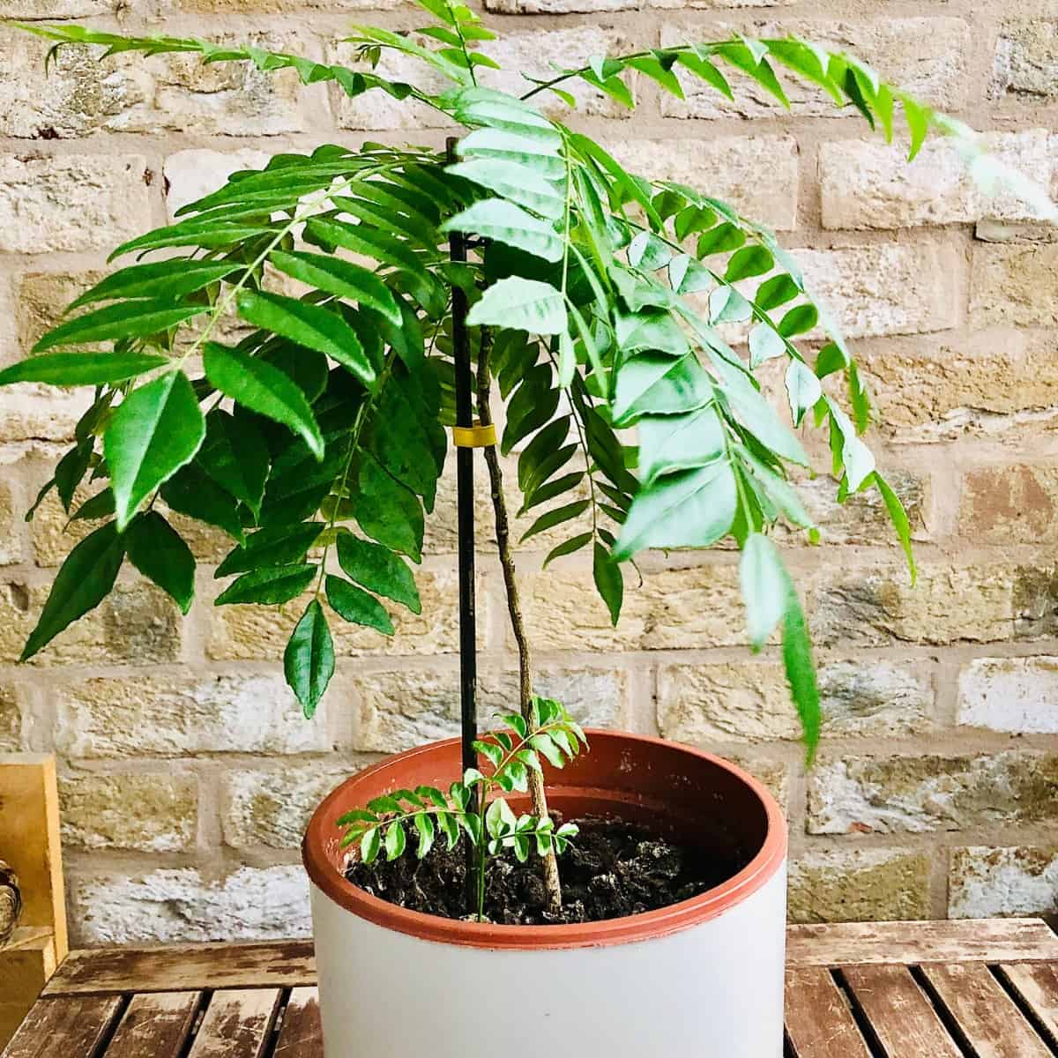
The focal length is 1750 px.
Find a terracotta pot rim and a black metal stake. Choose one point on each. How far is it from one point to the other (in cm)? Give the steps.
Terracotta pot rim: pixel (551, 932), depth: about 87.5 cm
Black metal stake: pixel (464, 518), depth: about 94.7 cm
Gap across the image: about 21.2 cm
Depth gap = 94.7 - 87.5 = 7.2 cm
Distance = sqrt(gap across the image^2 + depth gap^2) = sqrt(21.2^2 + 7.2^2) = 22.4 cm
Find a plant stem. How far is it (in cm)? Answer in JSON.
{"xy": [515, 607], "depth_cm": 99.8}
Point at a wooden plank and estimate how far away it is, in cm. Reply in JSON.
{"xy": [186, 968], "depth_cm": 127.6}
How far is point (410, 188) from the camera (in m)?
0.879
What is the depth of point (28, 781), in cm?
138.8
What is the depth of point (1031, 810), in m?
1.463
